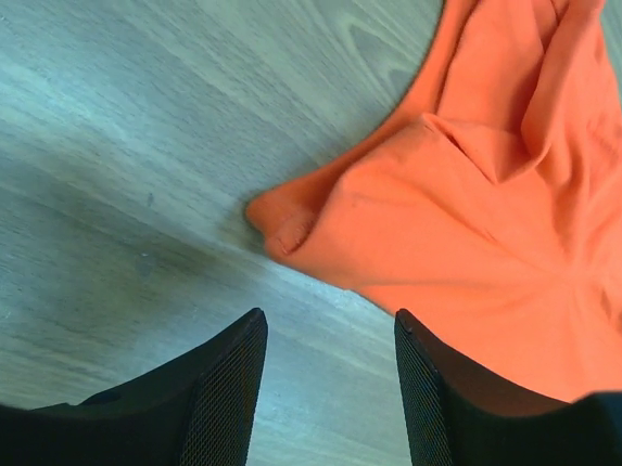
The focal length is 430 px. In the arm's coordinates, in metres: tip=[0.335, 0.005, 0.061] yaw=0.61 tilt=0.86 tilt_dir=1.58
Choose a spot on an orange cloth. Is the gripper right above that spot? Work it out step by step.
Orange cloth: pixel (491, 211)
Going straight down, the gripper lands at: (274, 290)
Error right in the image ~ 0.106 m
Error up in the image ~ 0.032 m
Image right, in the arm's axes = (cos(yaw), sin(yaw)) = (cos(0.61), sin(0.61)) = (0.820, 0.573)
Image up, in the arm's axes = (-sin(yaw), cos(yaw)) = (-0.573, 0.820)
Move = error right * image right + error up * image up = 0.106 * (0.820, 0.573) + 0.032 * (-0.573, 0.820) = (0.069, 0.087) m
Target = tip + move = (0.335, 0.005) + (0.069, 0.087) = (0.404, 0.092) m
Length of the move = sqrt(0.069**2 + 0.087**2) = 0.111 m
Lined up (within 0.02 m)? 0.111 >= 0.02, so no
